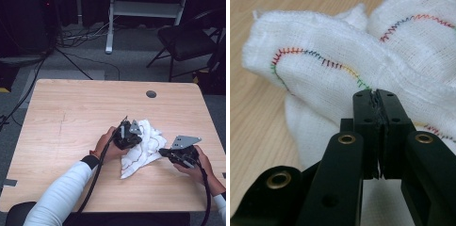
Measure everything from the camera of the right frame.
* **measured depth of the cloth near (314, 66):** 0.108 metres
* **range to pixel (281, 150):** 0.147 metres
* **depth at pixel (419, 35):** 0.114 metres
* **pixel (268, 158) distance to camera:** 0.145 metres
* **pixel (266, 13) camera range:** 0.127 metres
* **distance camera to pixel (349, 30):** 0.108 metres
